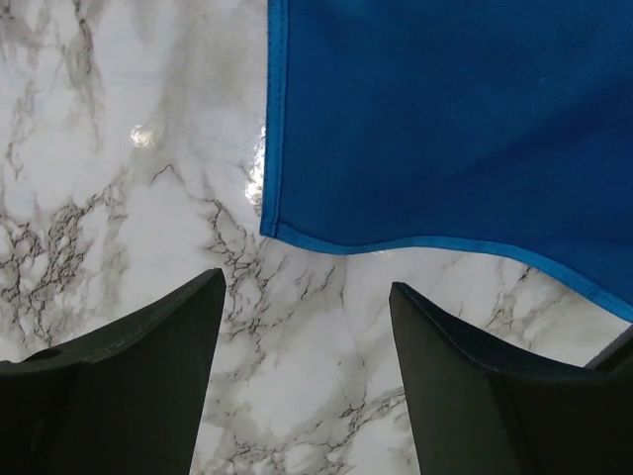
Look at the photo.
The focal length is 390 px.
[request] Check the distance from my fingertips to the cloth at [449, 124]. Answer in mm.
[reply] about 91mm
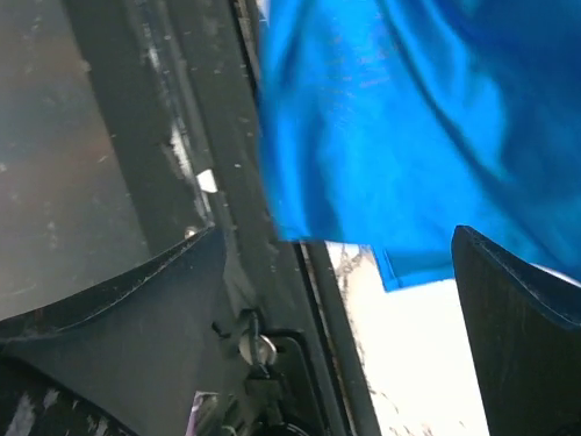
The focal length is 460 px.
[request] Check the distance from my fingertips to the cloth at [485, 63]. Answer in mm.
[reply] about 110mm
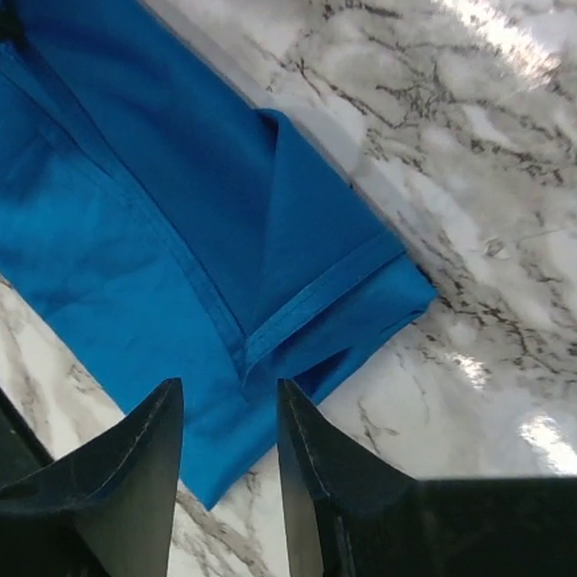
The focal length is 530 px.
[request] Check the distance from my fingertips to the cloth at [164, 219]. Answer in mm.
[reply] about 108mm
